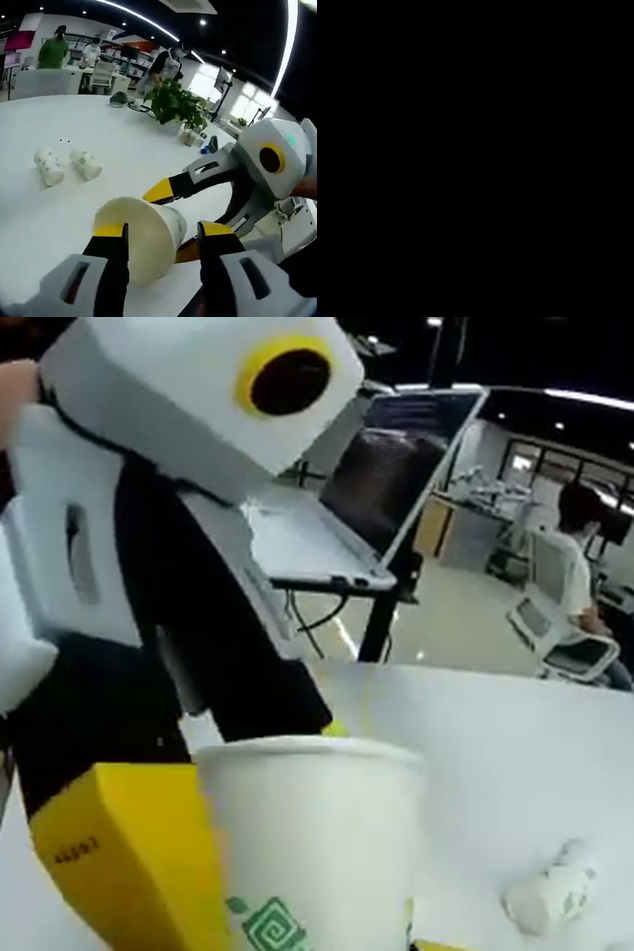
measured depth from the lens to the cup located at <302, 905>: 2.9 inches
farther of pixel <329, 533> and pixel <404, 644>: pixel <404, 644>
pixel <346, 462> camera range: 27.7 inches
